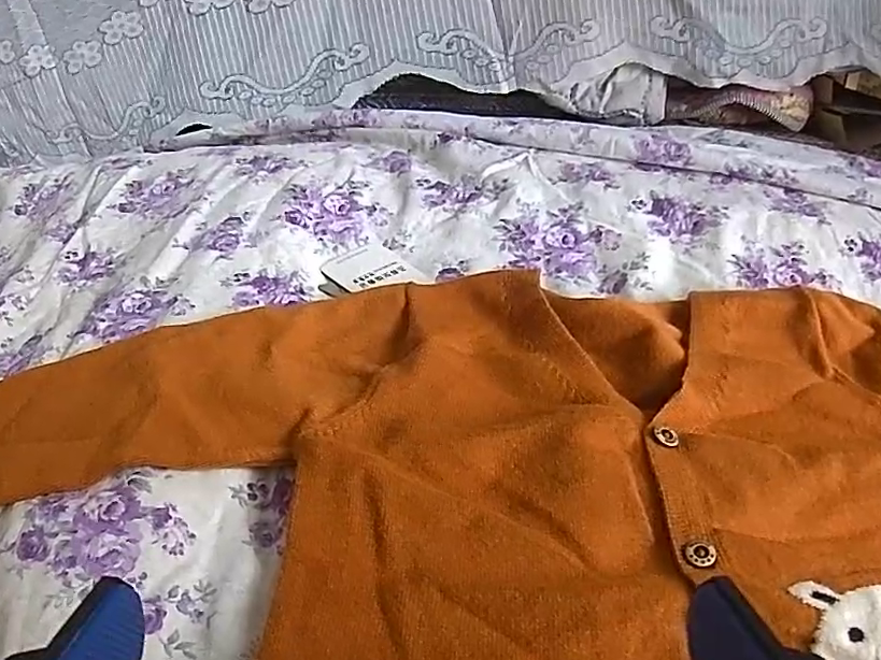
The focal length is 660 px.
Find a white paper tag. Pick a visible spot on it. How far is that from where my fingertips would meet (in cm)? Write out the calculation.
Where the fingertips would meet: at (412, 572), depth ≈ 13.1 cm
White paper tag: at (365, 269), depth ≈ 41.5 cm
Ahead = object depth − fingertip depth = 41.5 − 13.1 = 28.4 cm
Right of the fingertips ≈ -3.1 cm
Down from the fingertips ≈ -11.8 cm
Straight-line distance = √(ahead² + right² + down²) = √(28.4² + (-3.1)² + (-11.8)²) = 30.9 cm
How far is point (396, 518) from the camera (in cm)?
25.0
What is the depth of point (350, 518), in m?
0.252
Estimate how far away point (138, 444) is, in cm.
27.6
